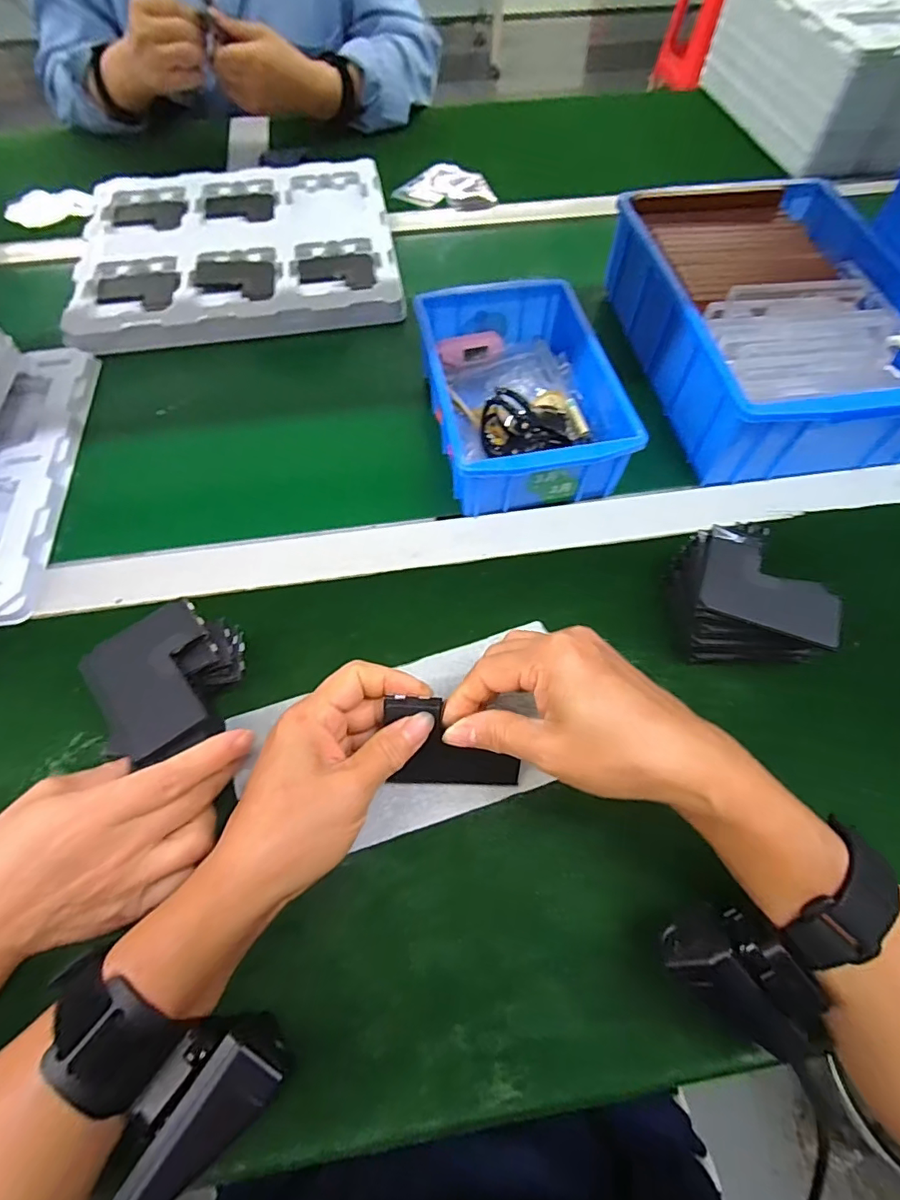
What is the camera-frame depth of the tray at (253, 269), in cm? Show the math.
Edges: (72, 274), (393, 240)
Physical span parallel to the image plane ≈ 34.4 cm
Apparent span = √((393 − 72)² + (274 − 240)²) = 323 px
Focal length ≈ 540 px
Depth = focal length × physical span ÷ apparent span = 540 × 34.4 ÷ 323 = 57.5 cm
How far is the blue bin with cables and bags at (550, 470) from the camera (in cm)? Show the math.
Edges: (510, 282), (556, 502)
Physical span parallel to the image plane ≈ 18.0 cm
Apparent span = √((556 − 510)² + (502 − 282)²) = 225 px
Depth = focal length × physical span ÷ apparent span = 540 × 18.0 ÷ 225 = 43.2 cm
